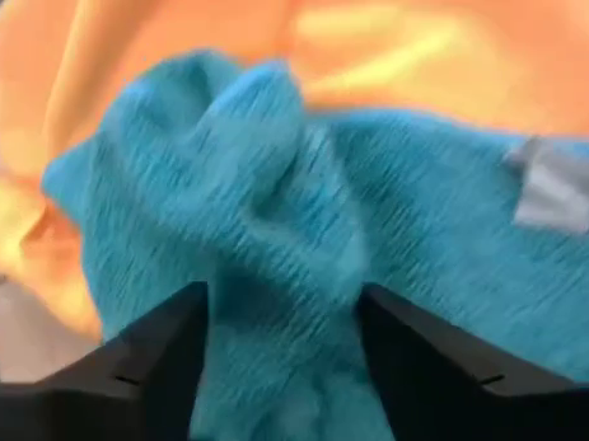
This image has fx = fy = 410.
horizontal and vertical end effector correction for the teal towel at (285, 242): 0.1 cm left / 1.6 cm up
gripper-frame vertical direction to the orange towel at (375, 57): Up
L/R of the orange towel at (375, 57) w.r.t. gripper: Right
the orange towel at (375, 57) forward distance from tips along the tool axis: 7.8 cm
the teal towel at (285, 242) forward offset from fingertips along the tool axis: 0.5 cm
